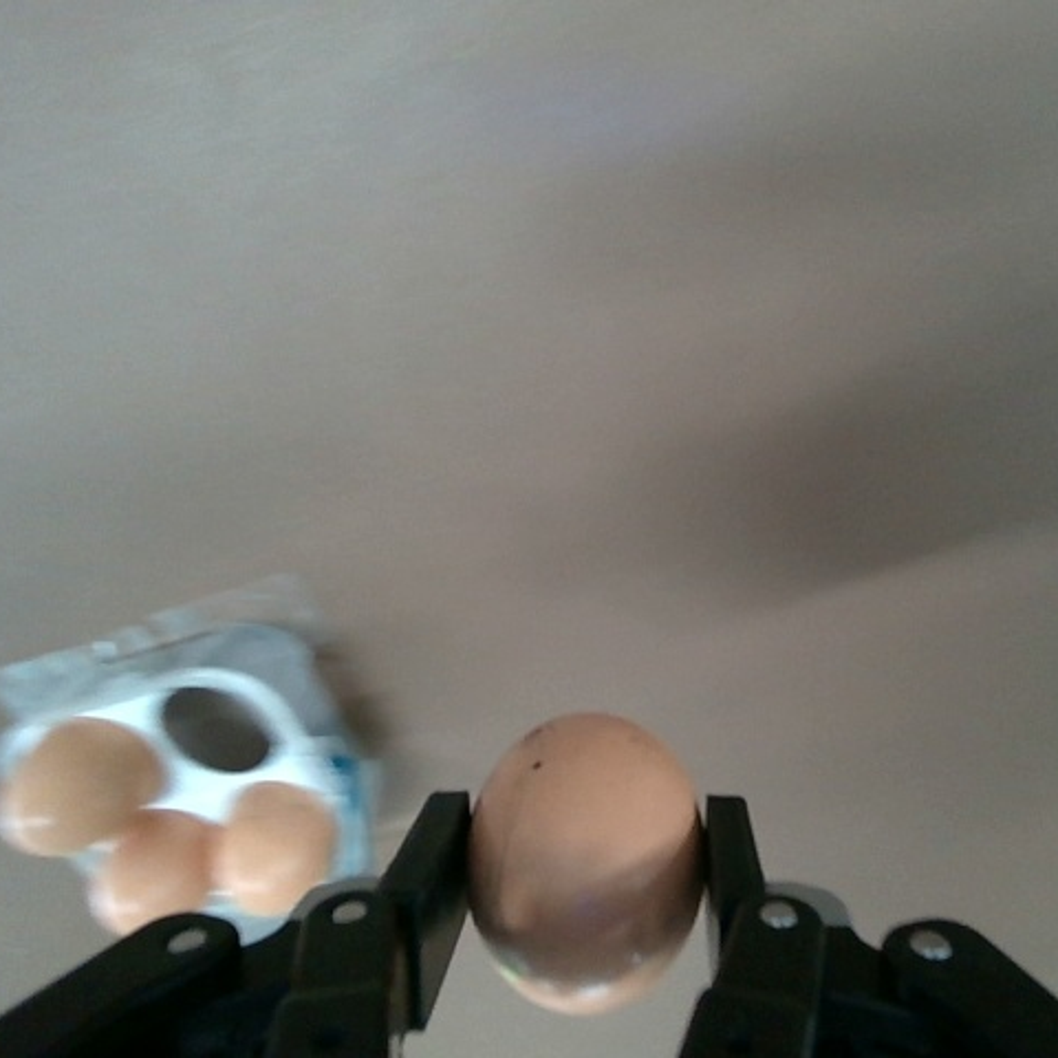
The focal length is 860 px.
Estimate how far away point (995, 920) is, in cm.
36.7
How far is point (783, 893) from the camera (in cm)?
12.0
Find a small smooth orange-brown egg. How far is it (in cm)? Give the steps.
Position in the image: (585, 858)
Edges: (586, 715), (586, 1015)
Size in pixels = 1015 - 715 = 300 px
Actual size ≈ 4.8 cm
Depth = focal length × actual size / size in pixels = 860 × 4.8 / 300 = 13.8 cm
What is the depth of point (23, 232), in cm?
24.6
